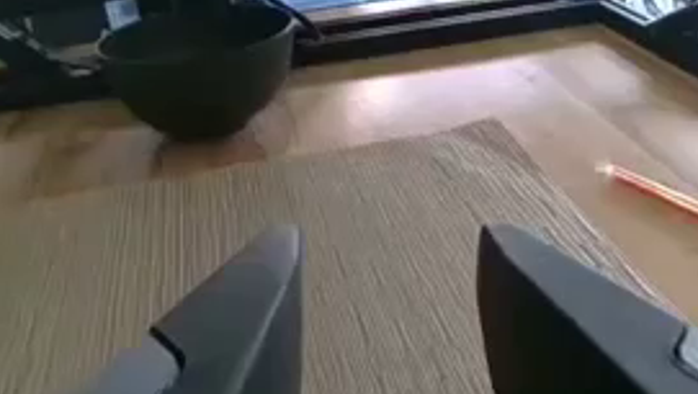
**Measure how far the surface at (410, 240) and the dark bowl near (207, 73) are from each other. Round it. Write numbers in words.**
twenty centimetres

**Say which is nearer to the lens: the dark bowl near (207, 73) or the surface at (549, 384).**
the surface at (549, 384)

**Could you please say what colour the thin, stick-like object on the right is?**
It is orange-red with a pale tip.

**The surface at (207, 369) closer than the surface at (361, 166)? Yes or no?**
yes

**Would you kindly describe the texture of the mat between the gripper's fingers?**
Ribbed, with fine woven-looking lines

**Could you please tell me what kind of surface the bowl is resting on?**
A wooden-looking tabletop

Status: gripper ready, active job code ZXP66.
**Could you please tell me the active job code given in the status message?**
ZXP66

